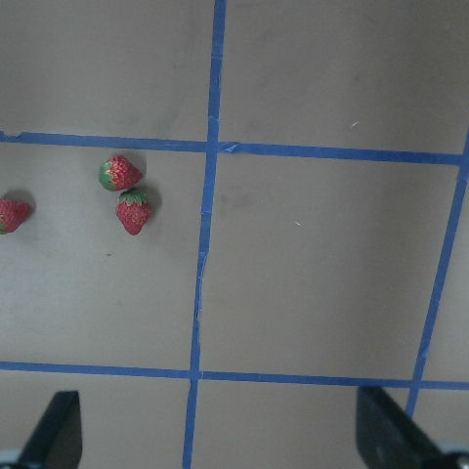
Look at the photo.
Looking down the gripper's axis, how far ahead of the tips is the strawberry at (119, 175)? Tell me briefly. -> 24.3 cm forward.
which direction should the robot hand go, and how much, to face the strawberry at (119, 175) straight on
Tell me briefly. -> 6.8 cm to the left and 8.6 cm up should do it.
